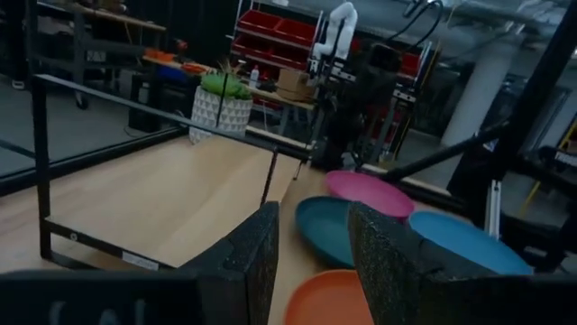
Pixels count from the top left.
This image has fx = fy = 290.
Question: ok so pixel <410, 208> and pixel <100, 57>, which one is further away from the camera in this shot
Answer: pixel <100, 57>

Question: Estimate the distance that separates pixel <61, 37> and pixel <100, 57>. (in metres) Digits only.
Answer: 0.38

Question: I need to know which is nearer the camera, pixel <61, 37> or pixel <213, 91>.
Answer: pixel <213, 91>

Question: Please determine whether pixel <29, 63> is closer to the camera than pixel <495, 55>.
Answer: yes

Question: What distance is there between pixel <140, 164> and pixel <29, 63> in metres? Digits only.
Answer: 3.75

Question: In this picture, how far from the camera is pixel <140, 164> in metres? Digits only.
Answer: 0.53

